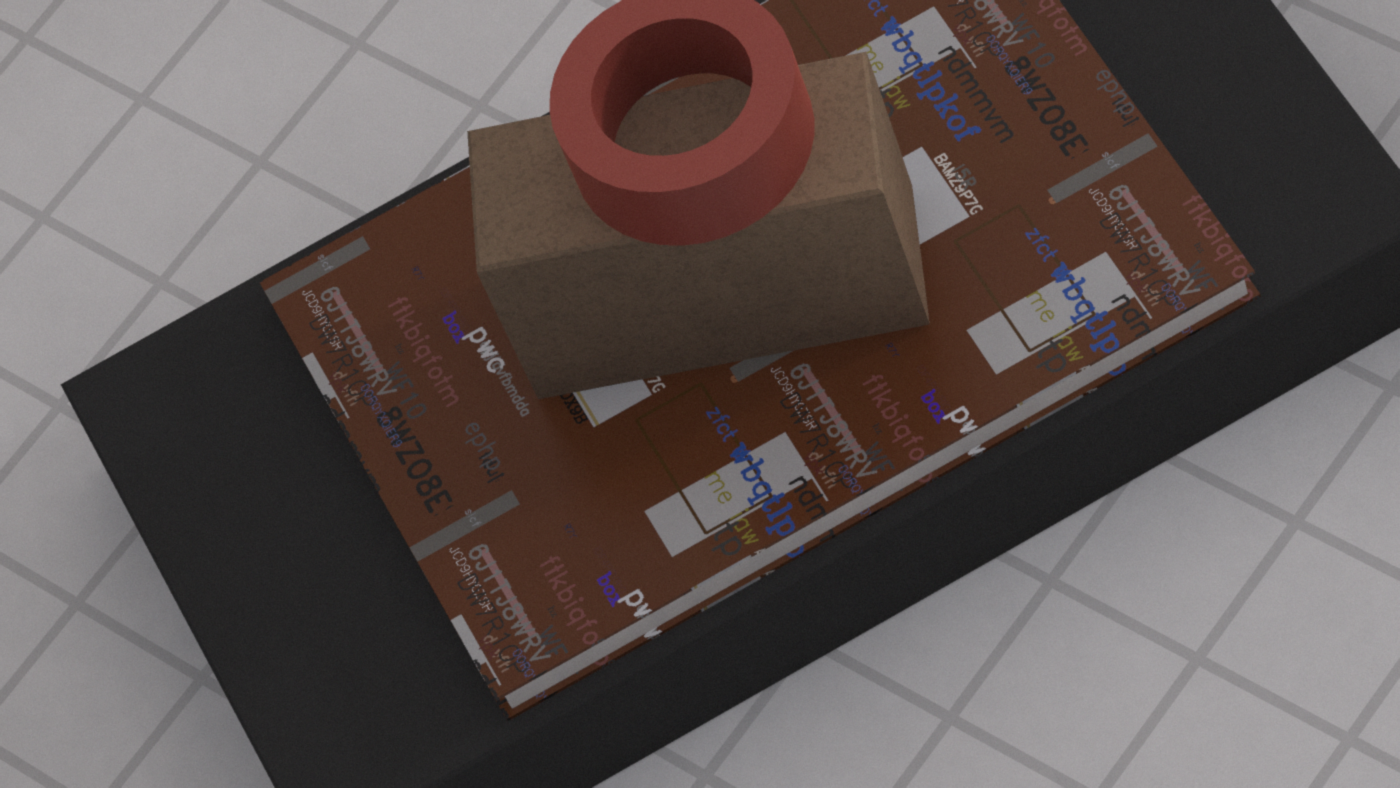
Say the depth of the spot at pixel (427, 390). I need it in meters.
1.050 m
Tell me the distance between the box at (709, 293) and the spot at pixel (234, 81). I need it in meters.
0.185 m
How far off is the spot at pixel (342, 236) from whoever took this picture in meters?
1.076 m
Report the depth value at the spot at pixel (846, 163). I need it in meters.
0.995 m
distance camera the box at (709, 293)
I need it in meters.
1.015 m
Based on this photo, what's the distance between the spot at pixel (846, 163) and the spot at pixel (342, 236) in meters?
0.132 m
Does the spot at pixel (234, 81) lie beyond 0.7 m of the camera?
yes
